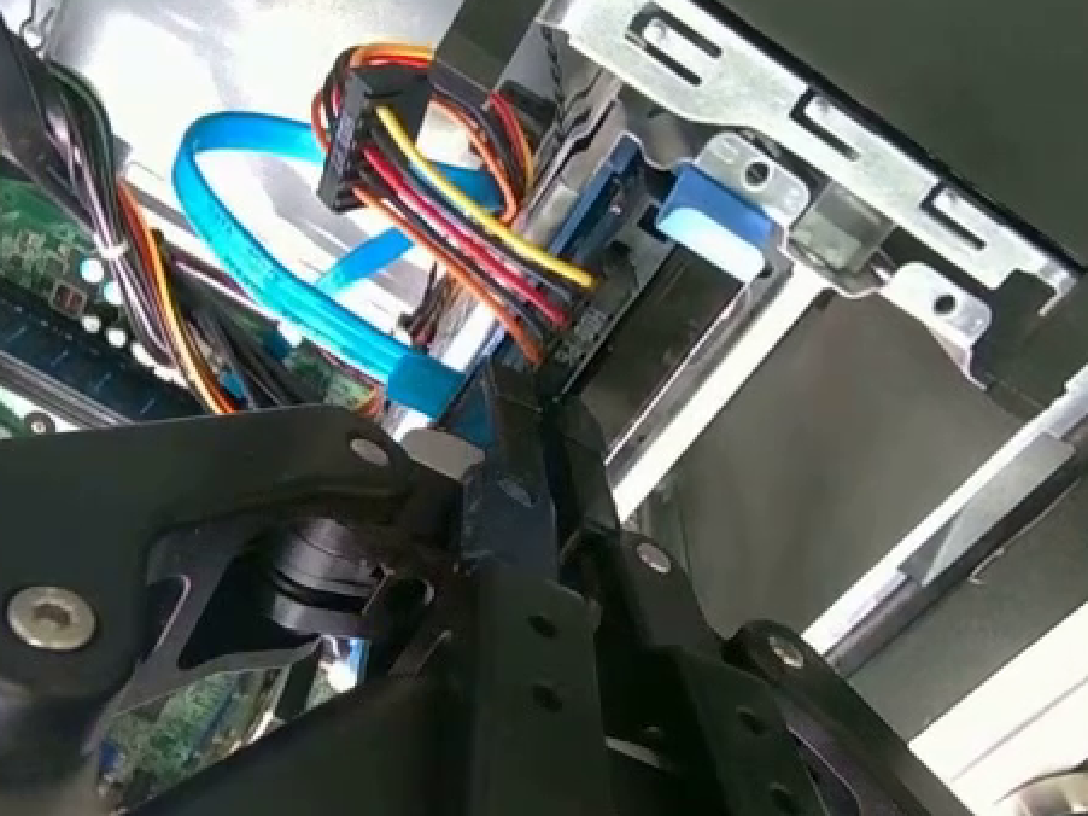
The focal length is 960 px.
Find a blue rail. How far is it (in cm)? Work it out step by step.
Position in the image: (717, 196)
Edges: (668, 194), (768, 252)
Size in the image = √((768 − 668)² + (252 − 194)²) = 116 px
True size ≈ 1.7 cm
Distance from the camera = focal length × true size ÷ size in the image = 960 × 1.7 ÷ 116 = 14.1 cm
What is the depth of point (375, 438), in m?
0.119
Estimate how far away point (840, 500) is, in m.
0.219
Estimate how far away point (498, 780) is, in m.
0.072
